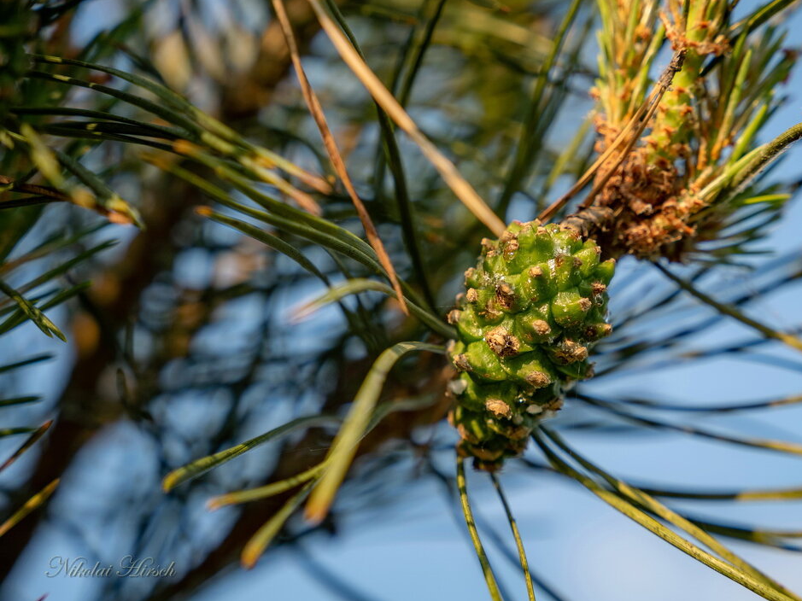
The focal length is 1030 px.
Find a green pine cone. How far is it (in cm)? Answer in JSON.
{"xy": [523, 334], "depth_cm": 12.0}
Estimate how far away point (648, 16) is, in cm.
14.1
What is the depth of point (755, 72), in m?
0.138
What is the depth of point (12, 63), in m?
0.109
